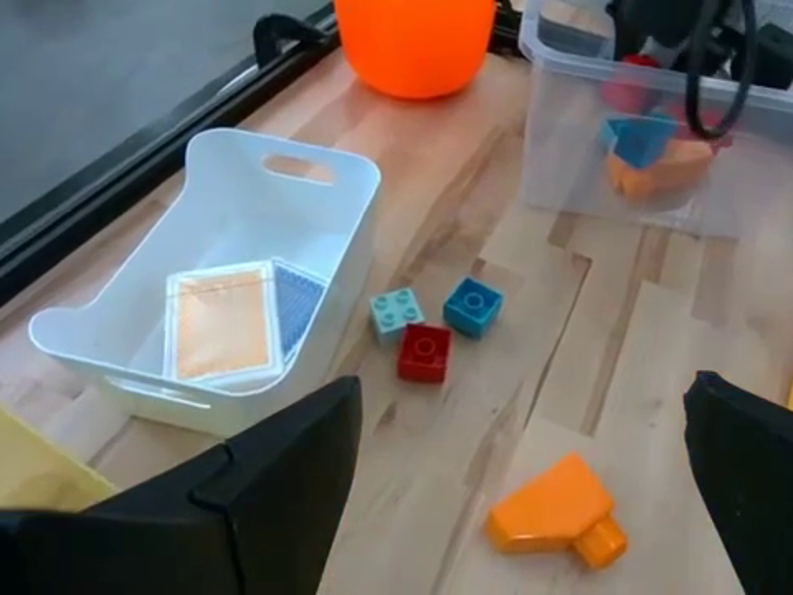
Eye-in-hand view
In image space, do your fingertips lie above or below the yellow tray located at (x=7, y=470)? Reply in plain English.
The fingertips appear above the yellow tray located at (x=7, y=470) in the 2D image.
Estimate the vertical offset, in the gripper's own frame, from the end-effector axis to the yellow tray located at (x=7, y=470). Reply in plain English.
12.7 cm down in the tool frame.
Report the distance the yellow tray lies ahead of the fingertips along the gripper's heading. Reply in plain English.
The yellow tray is 14.0 cm ahead.
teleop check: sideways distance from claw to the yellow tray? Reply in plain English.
Close to 26.1 cm left.
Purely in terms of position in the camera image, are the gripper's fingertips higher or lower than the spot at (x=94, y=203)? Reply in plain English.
The gripper's fingertips are lower in the camera image.
